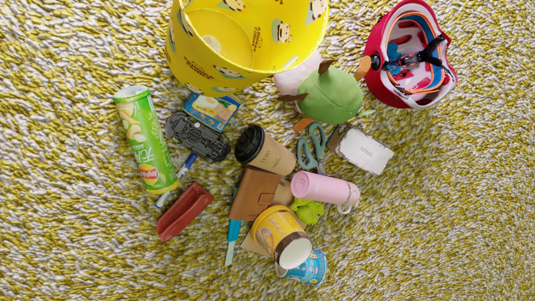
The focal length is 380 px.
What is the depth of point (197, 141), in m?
0.804
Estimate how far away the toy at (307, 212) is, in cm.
98.2
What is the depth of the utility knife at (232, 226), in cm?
94.3
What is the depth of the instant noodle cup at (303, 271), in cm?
100.2
